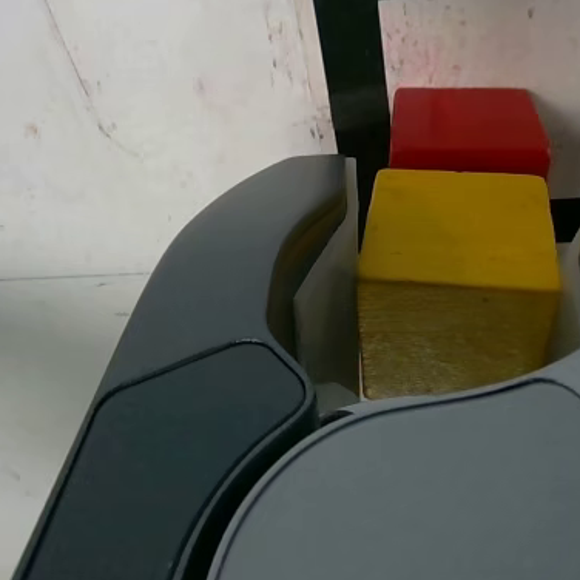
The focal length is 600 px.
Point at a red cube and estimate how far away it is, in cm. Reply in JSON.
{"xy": [469, 130], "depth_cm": 15.5}
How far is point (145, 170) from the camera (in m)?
0.209
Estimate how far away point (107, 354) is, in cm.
26.7
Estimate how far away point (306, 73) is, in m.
0.183
